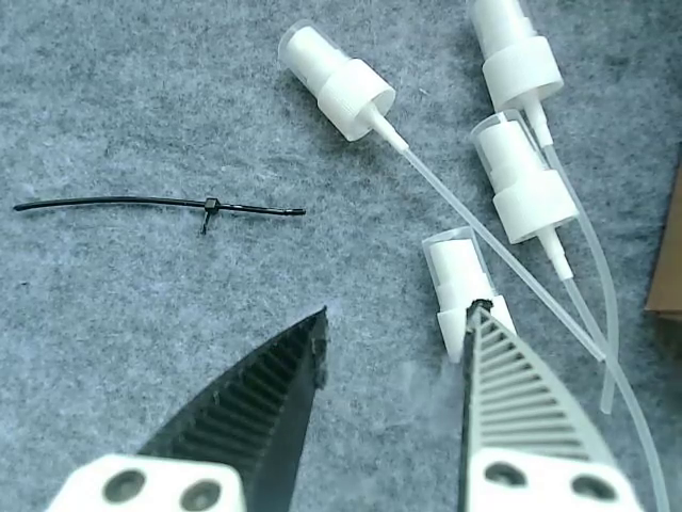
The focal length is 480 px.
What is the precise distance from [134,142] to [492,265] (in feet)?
0.459

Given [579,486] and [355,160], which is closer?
[579,486]

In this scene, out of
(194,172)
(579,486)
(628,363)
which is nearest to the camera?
(579,486)

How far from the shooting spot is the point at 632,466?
15.7 cm

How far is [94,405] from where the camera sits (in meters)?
0.172

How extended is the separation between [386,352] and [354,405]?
0.83 inches

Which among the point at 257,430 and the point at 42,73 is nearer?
the point at 257,430

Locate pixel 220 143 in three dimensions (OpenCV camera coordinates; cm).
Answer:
(-4.5, -4.2, 18.1)

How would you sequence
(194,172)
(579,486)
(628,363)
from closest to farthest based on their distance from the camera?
(579,486), (628,363), (194,172)

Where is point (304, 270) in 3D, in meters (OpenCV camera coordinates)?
(-0.013, 0.005, 0.172)

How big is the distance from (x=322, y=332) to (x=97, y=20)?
0.520 feet

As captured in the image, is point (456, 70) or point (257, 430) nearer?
point (257, 430)

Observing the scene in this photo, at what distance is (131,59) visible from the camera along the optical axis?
18.7 cm

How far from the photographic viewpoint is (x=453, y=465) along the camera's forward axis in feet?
0.528

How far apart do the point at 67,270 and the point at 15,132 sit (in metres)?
0.059

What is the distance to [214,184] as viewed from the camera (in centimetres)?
17.9

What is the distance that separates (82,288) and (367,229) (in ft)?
0.350

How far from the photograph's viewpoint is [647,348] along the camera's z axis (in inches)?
6.29

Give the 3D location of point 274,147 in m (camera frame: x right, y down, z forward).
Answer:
(-0.024, -0.040, 0.179)

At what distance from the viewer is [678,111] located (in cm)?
16.9

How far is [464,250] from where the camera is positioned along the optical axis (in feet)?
0.507

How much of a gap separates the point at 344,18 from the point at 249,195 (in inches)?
3.00

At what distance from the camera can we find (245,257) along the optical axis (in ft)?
0.572
